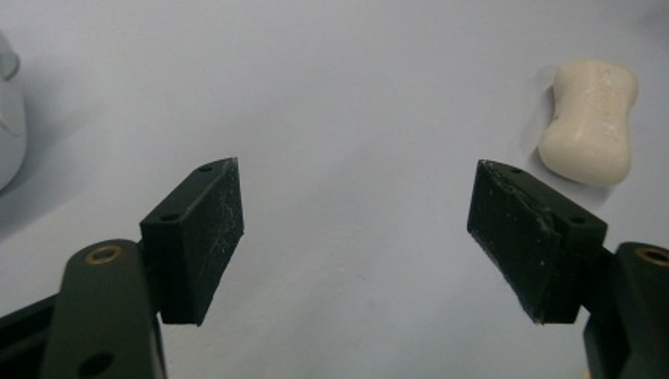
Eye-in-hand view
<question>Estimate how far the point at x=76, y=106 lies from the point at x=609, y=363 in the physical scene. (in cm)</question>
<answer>29.4 centimetres</answer>
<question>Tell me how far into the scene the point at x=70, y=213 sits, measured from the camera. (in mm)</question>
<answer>198 millimetres</answer>
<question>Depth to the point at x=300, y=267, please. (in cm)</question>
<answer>19.1 centimetres</answer>
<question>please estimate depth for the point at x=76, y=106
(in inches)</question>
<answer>9.0 inches</answer>
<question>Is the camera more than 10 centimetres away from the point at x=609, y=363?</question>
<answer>no</answer>
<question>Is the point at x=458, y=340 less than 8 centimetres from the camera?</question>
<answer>no</answer>
